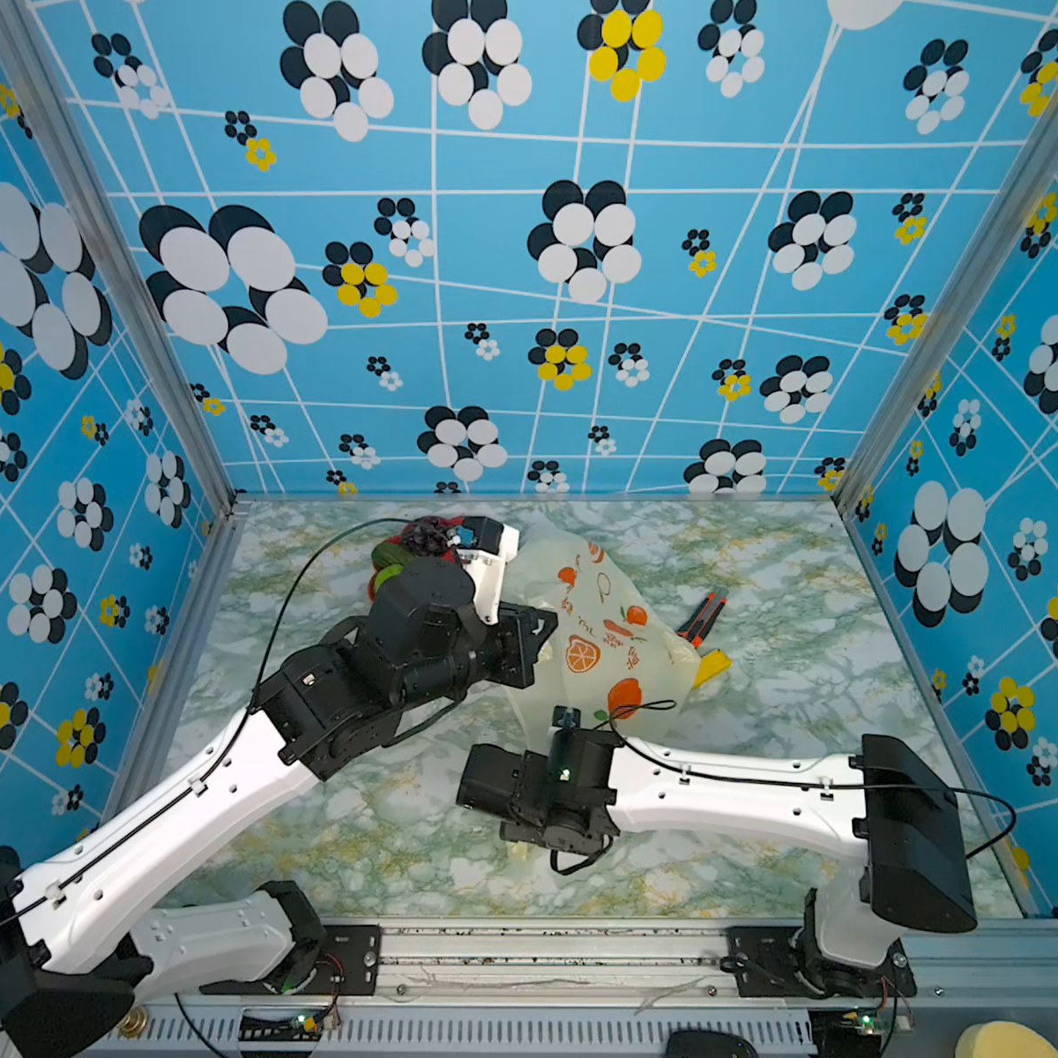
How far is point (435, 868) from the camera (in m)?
0.821
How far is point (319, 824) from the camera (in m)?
0.854
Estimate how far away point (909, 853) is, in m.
0.407
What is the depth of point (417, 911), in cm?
79.0
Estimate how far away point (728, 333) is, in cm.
101.1
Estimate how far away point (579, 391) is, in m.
1.091
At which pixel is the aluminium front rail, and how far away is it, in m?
(884, 983), 0.731 m
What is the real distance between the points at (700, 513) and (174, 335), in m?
0.942
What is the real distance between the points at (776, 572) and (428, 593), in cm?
85.2
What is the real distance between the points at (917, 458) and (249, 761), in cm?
110.9
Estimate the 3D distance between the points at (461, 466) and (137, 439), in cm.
53.6
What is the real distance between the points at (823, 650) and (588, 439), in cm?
52.4
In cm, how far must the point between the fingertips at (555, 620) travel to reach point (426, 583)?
21.4
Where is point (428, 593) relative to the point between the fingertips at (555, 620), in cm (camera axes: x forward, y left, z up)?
-18.6, 10.8, 3.7
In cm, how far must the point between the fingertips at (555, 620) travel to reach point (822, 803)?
28.0
